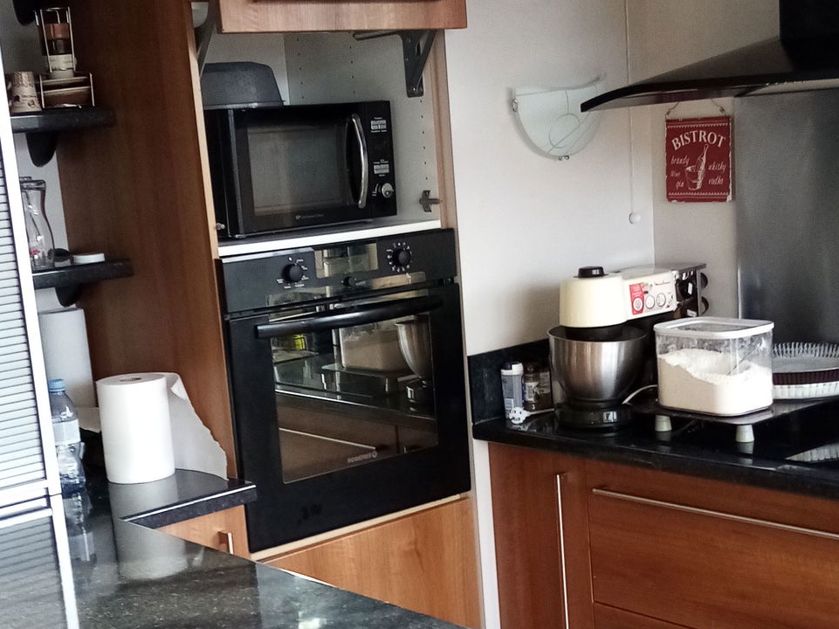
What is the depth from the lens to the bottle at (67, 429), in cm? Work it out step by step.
Edge pixels: (59, 379), (75, 491)
Actual size parallel to the image plane ≈ 23.7 cm
Size in the image = √((75 - 59)² + (491 - 379)²) = 113 px
Focal length ≈ 1400 px
Depth = focal length · actual size / size in the image = 1400 · 23.7 / 113 = 293.6 cm
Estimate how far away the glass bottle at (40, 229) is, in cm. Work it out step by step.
Edge pixels: (30, 176), (44, 269)
Actual size parallel to the image plane ≈ 19.7 cm
Size in the image = √((44 - 30)² + (269 - 176)²) = 94 px
Depth = focal length · actual size / size in the image = 1400 · 19.7 / 94 = 293.4 cm
